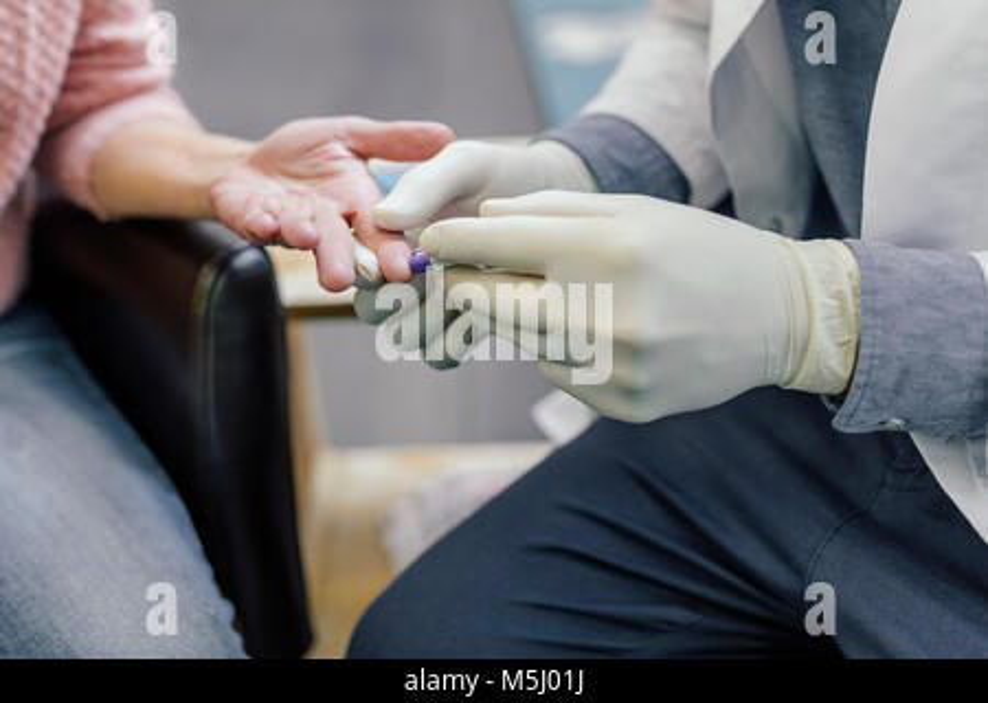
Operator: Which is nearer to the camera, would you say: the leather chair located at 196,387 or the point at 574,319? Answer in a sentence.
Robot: In the comparison between the leather chair located at 196,387 and the point at 574,319, the closer to the camera is the point at 574,319.
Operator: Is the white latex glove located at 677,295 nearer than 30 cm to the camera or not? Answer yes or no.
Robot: No.
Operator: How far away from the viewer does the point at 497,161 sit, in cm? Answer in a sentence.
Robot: From the lens, the point at 497,161 is about 70.3 cm away.
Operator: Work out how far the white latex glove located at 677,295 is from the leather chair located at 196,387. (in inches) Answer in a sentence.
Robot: The leather chair located at 196,387 lies at a distance from the white latex glove located at 677,295 of about 12.1 in.
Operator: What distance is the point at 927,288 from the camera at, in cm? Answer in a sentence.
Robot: In this image, the depth of the point at 927,288 is roughly 57.8 cm.
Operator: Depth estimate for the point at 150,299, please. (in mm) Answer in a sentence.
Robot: From where the picture was taken, the point at 150,299 is about 780 mm away.
